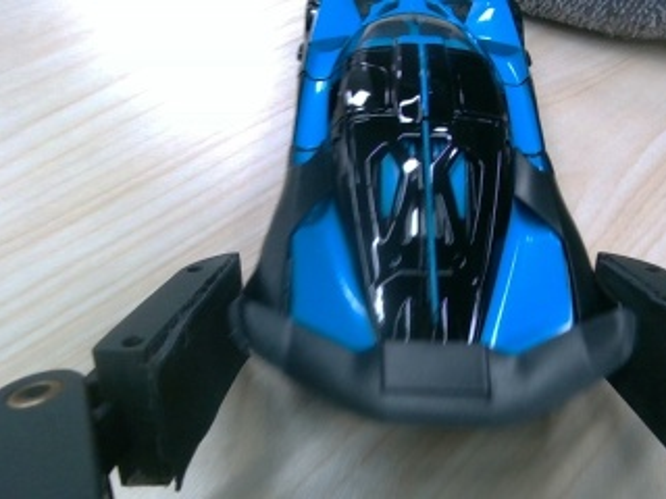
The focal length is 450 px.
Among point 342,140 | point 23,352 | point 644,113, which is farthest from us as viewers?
point 644,113

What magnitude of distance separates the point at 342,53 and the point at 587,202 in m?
0.08

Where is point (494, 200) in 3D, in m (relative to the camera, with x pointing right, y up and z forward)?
(0.030, 0.009, 0.082)

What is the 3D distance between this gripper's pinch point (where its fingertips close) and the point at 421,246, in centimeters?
3.5

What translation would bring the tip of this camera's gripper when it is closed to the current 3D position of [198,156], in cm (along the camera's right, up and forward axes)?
(-6.1, 3.6, 3.1)

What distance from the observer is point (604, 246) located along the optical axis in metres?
0.12

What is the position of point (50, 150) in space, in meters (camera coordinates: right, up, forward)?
(-0.087, 0.031, 0.148)

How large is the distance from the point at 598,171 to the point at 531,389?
3.84 inches

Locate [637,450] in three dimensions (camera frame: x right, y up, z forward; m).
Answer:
(0.066, -0.044, 0.092)

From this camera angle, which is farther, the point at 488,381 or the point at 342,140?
the point at 342,140

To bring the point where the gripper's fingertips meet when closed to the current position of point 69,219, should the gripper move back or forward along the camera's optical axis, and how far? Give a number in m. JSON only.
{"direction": "forward", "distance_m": 0.021}

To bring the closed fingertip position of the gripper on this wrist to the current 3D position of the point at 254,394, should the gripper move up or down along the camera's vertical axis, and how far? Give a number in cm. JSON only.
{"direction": "down", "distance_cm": 2.5}

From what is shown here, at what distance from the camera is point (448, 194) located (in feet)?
0.27

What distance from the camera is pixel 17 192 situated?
0.457 feet

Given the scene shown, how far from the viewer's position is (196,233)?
5.05 inches

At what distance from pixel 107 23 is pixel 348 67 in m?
0.13

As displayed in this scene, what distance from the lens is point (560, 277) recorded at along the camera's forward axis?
7.5cm

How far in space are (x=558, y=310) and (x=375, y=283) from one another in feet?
0.10

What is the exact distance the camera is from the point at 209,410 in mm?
77

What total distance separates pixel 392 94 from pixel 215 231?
2.48 inches

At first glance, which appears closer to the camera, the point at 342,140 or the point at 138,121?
the point at 342,140

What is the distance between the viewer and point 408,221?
0.08 metres

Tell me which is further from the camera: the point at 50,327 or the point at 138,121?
the point at 138,121

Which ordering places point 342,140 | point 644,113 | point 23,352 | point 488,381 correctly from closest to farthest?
point 488,381 → point 342,140 → point 23,352 → point 644,113

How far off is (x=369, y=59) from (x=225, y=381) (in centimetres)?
7.3

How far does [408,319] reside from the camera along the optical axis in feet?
0.24

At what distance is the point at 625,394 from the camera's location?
75mm
